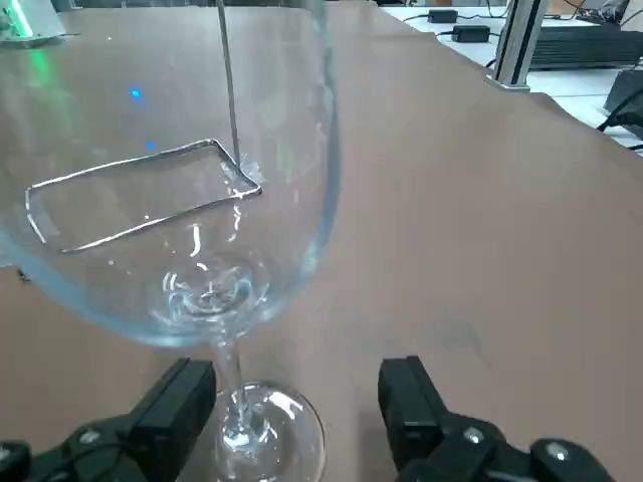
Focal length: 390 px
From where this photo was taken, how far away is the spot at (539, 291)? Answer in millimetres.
~263 mm.

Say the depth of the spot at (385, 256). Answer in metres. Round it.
~0.29 m.

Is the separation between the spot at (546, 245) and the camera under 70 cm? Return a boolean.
True

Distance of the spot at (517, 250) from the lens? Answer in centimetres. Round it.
~30 cm.

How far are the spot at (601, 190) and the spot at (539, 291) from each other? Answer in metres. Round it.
~0.18 m.

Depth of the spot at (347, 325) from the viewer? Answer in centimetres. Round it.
~24 cm.

